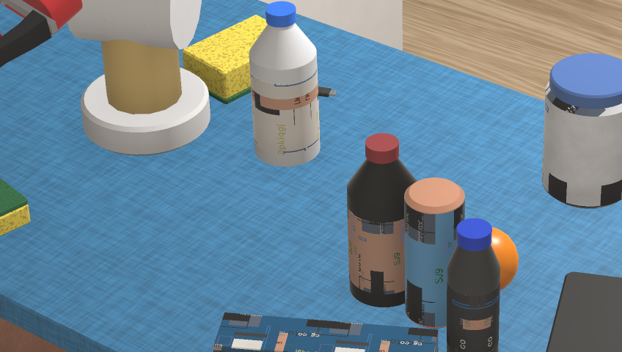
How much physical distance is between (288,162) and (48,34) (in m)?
0.45

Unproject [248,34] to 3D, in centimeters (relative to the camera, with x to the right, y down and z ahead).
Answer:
(-6.8, -15.5, 213.9)

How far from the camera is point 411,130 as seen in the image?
204.2 centimetres

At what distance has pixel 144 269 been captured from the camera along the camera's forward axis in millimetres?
1858

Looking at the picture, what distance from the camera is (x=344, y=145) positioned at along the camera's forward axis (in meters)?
2.02

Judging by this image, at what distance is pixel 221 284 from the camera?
183.5 centimetres

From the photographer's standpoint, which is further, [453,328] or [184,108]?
[184,108]

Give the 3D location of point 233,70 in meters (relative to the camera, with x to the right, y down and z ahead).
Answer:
(-0.082, -0.112, 2.082)

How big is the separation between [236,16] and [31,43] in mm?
680

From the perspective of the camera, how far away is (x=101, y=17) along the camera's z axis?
1950mm

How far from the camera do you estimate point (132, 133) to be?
6.565 feet

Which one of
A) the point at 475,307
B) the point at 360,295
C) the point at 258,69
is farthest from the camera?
the point at 258,69

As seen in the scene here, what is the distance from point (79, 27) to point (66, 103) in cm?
16.2

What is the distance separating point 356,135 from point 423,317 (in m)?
0.33

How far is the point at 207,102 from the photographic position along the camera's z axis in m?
2.05

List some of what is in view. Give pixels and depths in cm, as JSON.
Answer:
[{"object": "can", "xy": [430, 247], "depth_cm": 171.4}]

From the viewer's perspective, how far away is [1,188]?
6.327ft

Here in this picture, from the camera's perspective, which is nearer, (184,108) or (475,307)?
(475,307)
